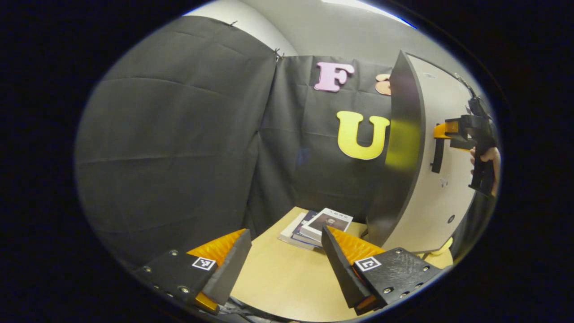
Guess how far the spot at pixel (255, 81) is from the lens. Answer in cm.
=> ~77.6 centimeters.
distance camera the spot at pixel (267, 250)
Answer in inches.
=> ~17.9 inches.
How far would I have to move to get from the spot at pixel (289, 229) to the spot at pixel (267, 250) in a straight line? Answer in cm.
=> ~14.7 centimeters.
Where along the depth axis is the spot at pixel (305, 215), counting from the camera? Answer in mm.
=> ~704 millimeters.
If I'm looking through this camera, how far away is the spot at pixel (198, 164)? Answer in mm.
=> ~599 millimeters.
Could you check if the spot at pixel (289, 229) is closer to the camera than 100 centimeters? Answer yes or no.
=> Yes.
